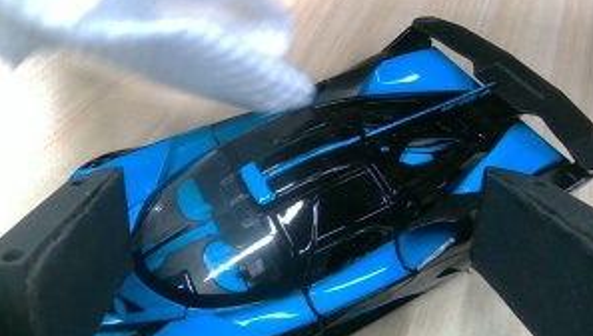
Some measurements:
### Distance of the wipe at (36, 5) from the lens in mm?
75 mm

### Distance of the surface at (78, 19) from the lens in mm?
77 mm

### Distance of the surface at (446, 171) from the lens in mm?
112 mm

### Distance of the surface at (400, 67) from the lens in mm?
134 mm

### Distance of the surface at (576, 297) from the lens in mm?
70 mm

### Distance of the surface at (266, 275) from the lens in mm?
94 mm

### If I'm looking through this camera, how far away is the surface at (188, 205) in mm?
103 mm

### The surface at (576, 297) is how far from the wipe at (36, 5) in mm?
103 mm

